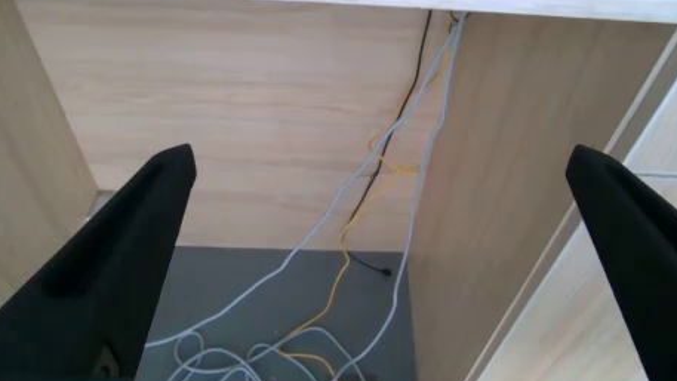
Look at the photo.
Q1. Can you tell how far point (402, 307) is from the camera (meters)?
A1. 1.183m

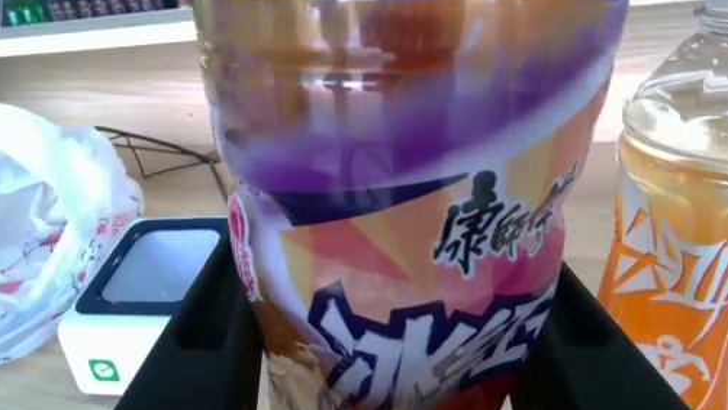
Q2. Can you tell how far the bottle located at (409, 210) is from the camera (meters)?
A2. 0.064m

